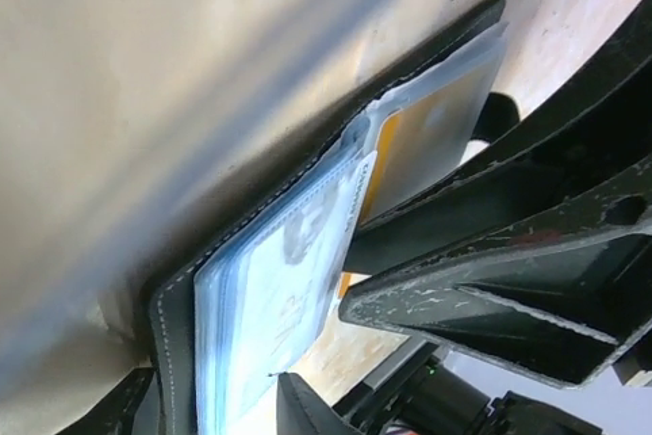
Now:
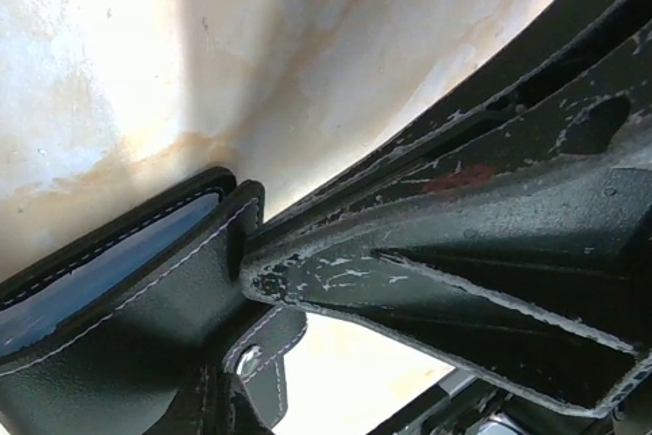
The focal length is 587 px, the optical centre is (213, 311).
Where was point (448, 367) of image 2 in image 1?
[388, 350]
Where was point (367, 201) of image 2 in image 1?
moved
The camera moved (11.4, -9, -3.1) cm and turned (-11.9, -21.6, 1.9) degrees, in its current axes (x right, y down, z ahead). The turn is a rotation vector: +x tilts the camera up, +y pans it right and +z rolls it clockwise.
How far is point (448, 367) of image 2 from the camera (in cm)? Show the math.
In image 1: (388, 350)
Lens distortion: small
With the camera's turn undone = (388, 350) rotated by (11.9, 21.6, -1.9) degrees = (679, 209)
Shift in x = 679 − 448 = 231 px
Pixels from centre = 679 − 213 = 466 px
Depth = (focal length × move right − pixels from centre × move ahead) / shift = (587 × 11.4 − 466 × (-3.1)) / 231 = (6691.8 − (-1444.6)) / 231 = 8136.4 / 231 = 35.2 cm
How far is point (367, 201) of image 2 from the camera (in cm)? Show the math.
In image 1: it moved, so can't triangulate
Estimated depth ≈ 11.1 cm
